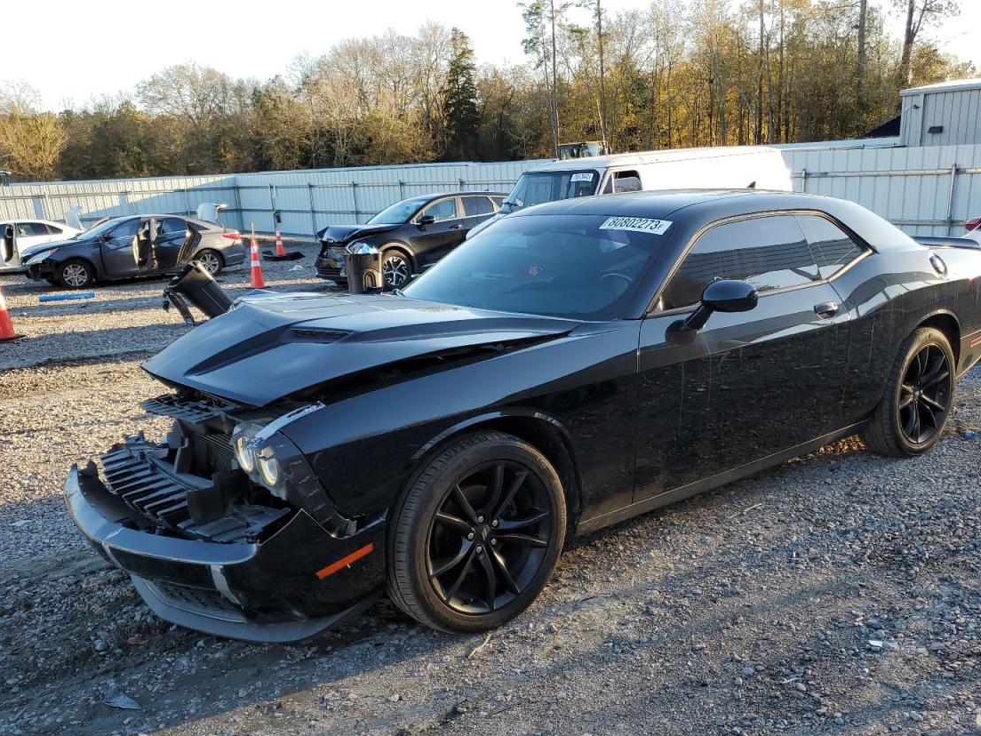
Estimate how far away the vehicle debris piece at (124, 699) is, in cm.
304.7
